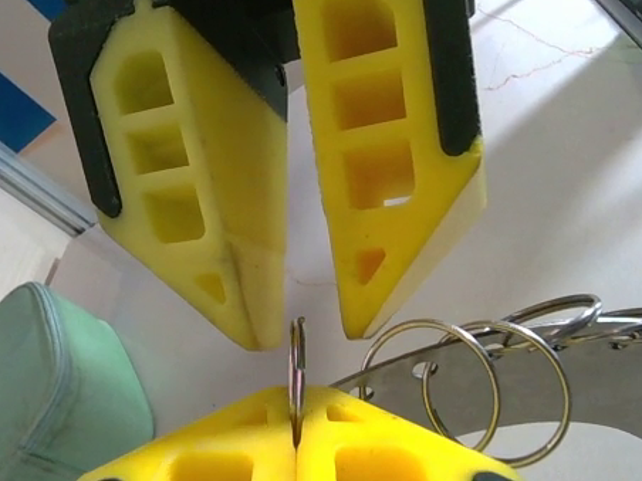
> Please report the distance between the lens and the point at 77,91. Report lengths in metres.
approximately 0.098 m
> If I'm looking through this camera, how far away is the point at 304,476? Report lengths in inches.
approximately 2.7 in
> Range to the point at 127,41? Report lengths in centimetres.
approximately 9.4 cm
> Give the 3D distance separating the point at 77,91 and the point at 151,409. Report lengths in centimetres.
approximately 38.6 cm
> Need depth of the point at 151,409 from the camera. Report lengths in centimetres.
approximately 43.8 cm
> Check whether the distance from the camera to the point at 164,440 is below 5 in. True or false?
true
